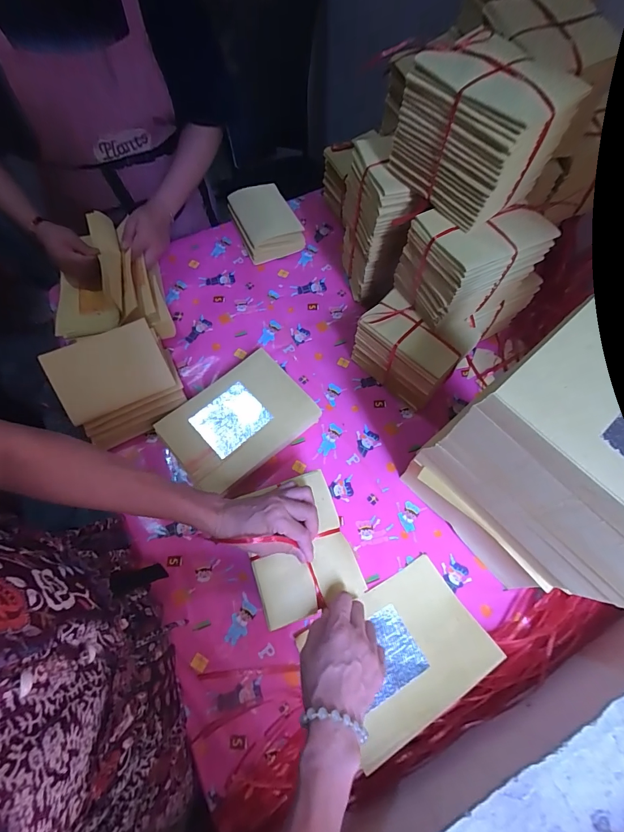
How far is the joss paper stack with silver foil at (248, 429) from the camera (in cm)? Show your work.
Edge pixels: (180, 465), (294, 381)
Real size ≈ 24.0 cm
Size in the image = √((294 − 180)² + (465 − 381)²) = 142 px
Focal length ≈ 370 px
Depth = focal length × real size / size in the image = 370 × 24.0 / 142 = 62.5 cm
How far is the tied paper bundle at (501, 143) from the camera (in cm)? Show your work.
Edge pixels: (524, 52), (434, 208)
Real size ≈ 22.5 cm
Size in the image = √((524 − 434)² + (208 − 52)²) = 180 px
Depth = focal length × real size / size in the image = 370 × 22.5 / 180 = 46.2 cm
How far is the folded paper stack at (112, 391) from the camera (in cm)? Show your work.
Edge pixels: (63, 408), (171, 358)
Real size ≈ 19.2 cm
Size in the image = √((171 − 63)² + (408 − 358)²) = 119 px
Depth = focal length × real size / size in the image = 370 × 19.2 / 119 = 59.7 cm
